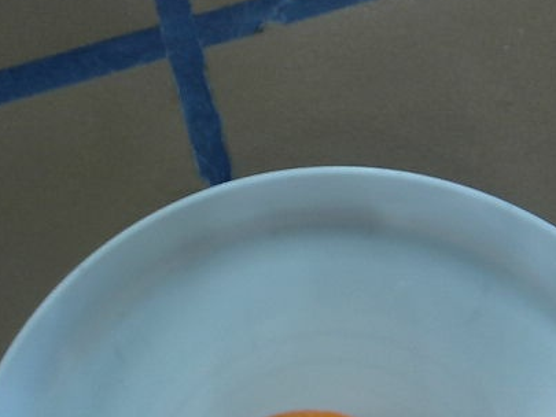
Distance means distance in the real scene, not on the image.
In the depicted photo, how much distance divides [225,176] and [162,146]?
20 mm

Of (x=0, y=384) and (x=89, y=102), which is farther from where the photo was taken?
(x=89, y=102)

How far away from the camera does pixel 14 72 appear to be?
178mm

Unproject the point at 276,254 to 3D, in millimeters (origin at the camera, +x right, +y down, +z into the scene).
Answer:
(0, 12, 165)

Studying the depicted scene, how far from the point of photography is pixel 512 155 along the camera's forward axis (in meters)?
0.17

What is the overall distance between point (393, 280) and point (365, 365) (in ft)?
0.08

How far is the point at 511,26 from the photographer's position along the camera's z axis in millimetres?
171

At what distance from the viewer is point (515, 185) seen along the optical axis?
6.67 inches

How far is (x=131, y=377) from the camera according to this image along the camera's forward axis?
0.551 ft

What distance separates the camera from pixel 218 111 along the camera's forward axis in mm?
174

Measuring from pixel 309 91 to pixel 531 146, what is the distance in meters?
0.06

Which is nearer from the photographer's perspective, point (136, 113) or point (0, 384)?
point (0, 384)

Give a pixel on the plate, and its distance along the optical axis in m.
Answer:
[268, 281], 0.167 m

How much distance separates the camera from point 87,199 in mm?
175

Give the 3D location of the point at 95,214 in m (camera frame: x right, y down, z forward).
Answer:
(-0.051, 0.002, 0.174)

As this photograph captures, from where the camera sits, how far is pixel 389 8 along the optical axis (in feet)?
0.57

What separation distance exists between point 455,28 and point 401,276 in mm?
68
